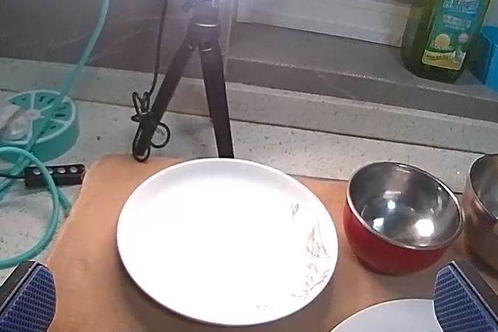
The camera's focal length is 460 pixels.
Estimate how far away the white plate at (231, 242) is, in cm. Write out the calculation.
Real span ≈ 17.9 cm
Opposite edges: (117, 226), (335, 257)
Apparent span = √((335 - 117)² + (257 - 226)²) = 220 px
Depth = focal length · real span / apparent span = 460 · 17.9 / 220 = 37.4 cm
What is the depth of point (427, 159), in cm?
57.9
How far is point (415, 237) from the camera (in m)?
0.391
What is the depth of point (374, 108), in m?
0.579
